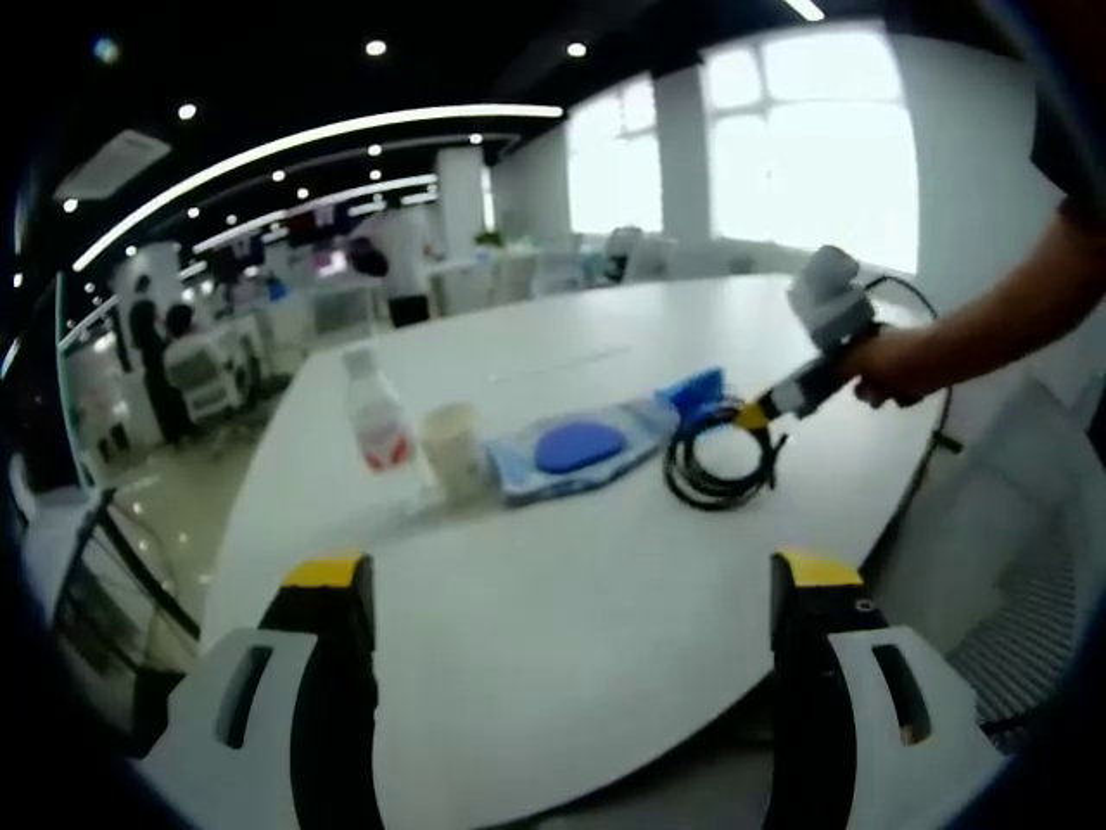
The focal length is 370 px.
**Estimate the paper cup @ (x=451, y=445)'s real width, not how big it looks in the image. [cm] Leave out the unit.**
5.6

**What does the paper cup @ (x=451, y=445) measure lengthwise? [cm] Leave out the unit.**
9.8

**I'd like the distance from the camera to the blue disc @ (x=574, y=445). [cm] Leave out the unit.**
41.9

